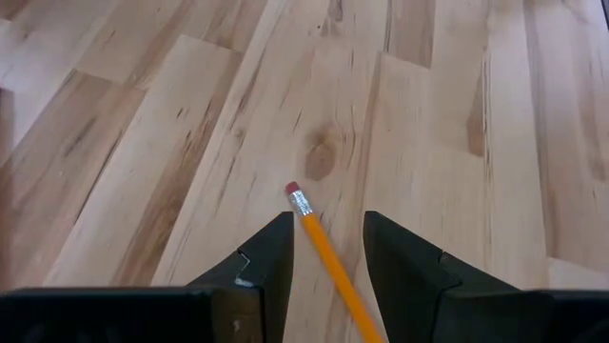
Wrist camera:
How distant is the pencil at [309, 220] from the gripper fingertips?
0.059 meters

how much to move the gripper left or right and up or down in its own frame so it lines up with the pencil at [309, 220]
left by 0.009 meters, down by 0.026 meters

